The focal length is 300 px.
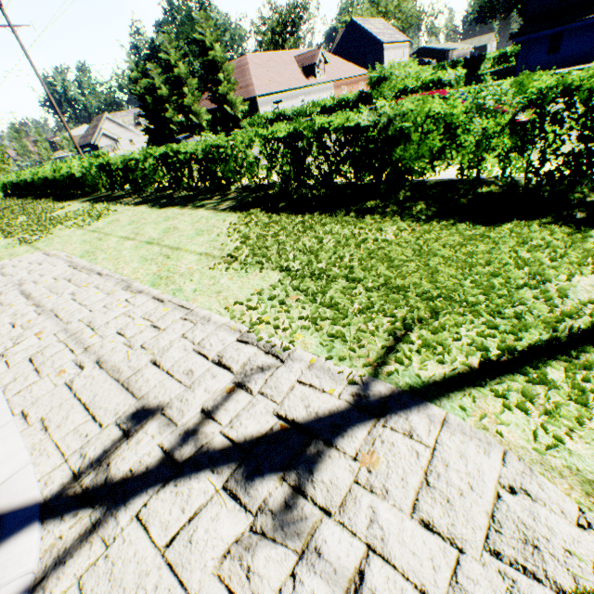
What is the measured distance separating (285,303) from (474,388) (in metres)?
2.38

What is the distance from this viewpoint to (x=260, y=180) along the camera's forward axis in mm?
9281

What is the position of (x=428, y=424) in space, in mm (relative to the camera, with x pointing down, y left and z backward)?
(991, -1020, -2307)

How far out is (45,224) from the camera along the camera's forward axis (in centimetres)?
1290

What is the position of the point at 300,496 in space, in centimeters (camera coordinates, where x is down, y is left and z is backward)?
(139, -2, -207)

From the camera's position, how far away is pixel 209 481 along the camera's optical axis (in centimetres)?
229

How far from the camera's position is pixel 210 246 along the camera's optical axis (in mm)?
6594

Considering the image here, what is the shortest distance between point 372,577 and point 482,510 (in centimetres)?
77

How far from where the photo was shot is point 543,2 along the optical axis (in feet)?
87.1

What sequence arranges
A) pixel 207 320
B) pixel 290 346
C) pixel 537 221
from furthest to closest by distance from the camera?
pixel 537 221, pixel 207 320, pixel 290 346

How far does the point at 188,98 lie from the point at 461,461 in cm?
4146

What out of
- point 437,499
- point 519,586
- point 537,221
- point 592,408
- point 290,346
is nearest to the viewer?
point 519,586

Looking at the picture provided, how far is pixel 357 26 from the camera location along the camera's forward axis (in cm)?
4844

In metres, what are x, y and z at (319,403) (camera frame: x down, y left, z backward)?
(0.95, -0.20, -2.66)

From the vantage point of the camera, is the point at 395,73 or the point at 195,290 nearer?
the point at 195,290

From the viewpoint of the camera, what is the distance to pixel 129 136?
207 feet

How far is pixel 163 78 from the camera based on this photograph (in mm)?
34938

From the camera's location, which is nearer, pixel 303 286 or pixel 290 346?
pixel 290 346

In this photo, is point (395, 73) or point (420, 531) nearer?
point (420, 531)

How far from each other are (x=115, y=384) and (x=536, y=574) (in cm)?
385

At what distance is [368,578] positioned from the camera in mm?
1657

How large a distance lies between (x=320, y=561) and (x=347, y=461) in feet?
2.00

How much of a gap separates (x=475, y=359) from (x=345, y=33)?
65554mm
